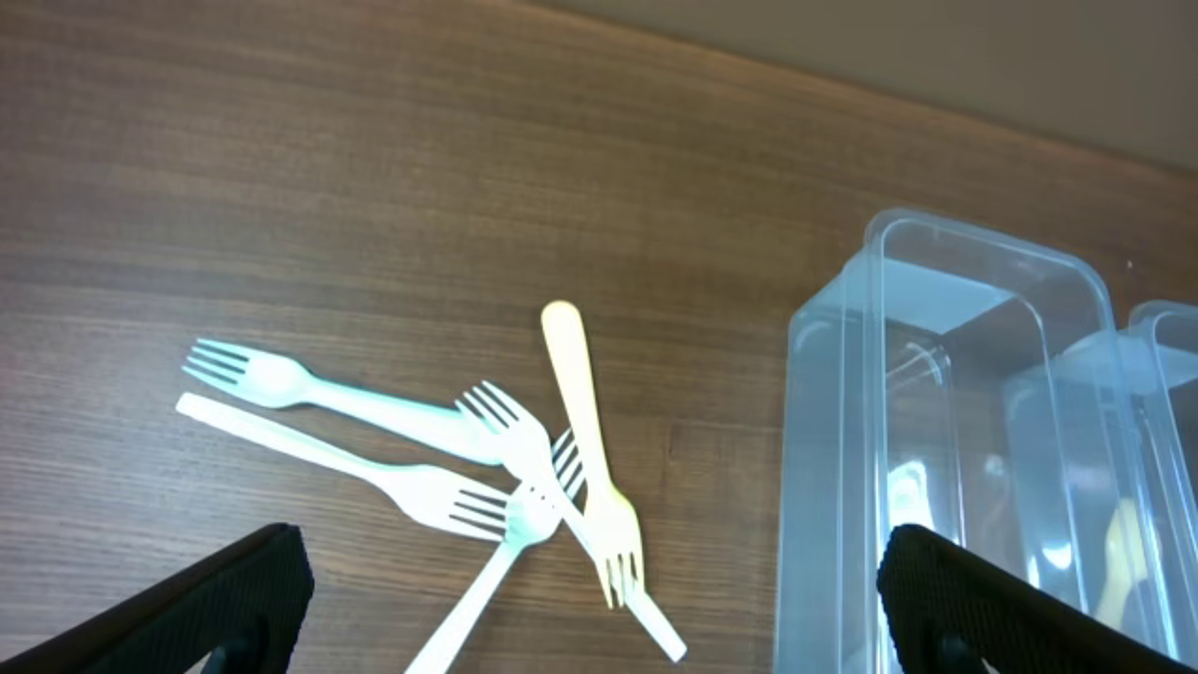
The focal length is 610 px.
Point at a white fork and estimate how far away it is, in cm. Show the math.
Pixel: (442, 498)
Edges: (178, 411), (503, 520)
Size in the image = √((503 − 178)² + (520 − 411)²) = 343 px
True size ≈ 16.3 cm
Depth = focal length × true size / size in the image = 610 × 16.3 / 343 = 29.0 cm
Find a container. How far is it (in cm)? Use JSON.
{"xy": [963, 431], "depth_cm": 37.1}
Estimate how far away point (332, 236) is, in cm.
33.3
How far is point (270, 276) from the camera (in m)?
0.32
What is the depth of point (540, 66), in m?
0.40
